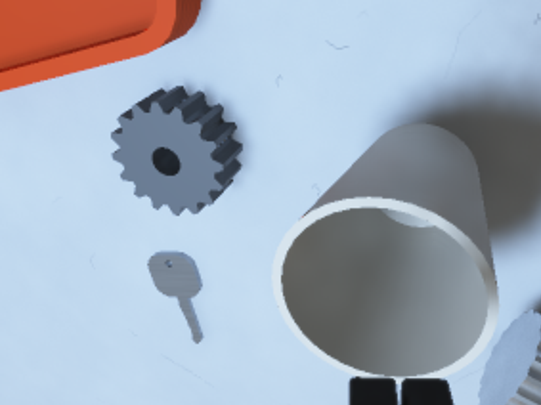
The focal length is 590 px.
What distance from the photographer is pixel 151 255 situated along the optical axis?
308 millimetres

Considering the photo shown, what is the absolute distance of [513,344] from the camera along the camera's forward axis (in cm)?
23.7

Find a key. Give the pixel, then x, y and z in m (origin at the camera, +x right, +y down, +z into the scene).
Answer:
[178, 283], at (-0.046, 0.042, 0.306)

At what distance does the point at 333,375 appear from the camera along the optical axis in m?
0.30

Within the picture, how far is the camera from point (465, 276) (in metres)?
0.20

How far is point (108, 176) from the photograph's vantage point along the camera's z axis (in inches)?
11.54

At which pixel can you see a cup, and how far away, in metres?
(394, 262), 0.225 metres

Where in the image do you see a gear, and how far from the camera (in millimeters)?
(188, 138), 241 millimeters

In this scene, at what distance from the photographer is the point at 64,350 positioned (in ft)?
1.23

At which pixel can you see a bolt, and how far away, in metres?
[538,375], 0.210 metres

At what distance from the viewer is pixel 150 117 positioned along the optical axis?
242mm

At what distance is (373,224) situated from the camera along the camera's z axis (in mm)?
236
